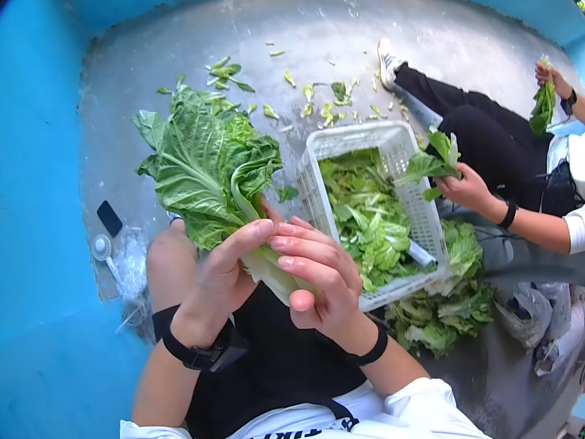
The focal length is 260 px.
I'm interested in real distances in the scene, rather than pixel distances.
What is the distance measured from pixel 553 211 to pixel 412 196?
49.6 cm

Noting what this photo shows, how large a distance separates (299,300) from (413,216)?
769 mm

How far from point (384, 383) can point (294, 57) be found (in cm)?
122.4

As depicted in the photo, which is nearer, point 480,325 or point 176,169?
point 176,169

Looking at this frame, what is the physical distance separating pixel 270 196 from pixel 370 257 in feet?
1.408

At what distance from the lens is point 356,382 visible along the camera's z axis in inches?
14.40

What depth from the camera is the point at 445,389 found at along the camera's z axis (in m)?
0.273

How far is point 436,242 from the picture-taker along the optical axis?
2.391ft

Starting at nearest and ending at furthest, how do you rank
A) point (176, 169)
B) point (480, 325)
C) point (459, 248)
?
point (176, 169) → point (459, 248) → point (480, 325)

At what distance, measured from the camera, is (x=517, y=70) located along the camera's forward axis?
129.4 cm

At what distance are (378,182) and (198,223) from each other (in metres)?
0.827

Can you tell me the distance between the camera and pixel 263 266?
24.8cm

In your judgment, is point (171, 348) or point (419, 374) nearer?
point (171, 348)

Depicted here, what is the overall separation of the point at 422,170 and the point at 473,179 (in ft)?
0.386

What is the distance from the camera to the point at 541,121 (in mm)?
461

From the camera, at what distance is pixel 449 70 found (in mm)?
1157

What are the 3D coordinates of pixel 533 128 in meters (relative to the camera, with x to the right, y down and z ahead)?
(0.727, -0.300, 0.503)

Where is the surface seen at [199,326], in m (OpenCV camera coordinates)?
(-0.103, 0.112, 0.248)

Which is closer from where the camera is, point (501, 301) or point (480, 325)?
point (480, 325)

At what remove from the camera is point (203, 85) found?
0.963 meters

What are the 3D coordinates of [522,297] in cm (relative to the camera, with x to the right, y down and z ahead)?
(111.8, 38.5, 85.4)

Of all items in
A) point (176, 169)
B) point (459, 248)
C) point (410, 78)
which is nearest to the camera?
point (176, 169)

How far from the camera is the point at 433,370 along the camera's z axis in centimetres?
98.9
